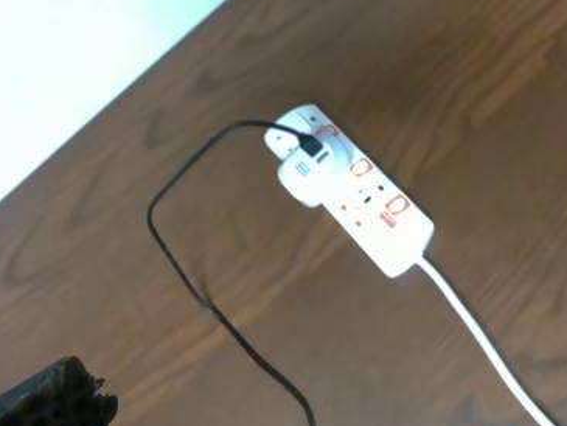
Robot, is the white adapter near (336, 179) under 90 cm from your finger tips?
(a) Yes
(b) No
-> (a)
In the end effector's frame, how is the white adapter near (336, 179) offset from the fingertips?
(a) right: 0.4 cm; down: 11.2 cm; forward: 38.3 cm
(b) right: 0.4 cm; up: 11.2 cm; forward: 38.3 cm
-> (a)
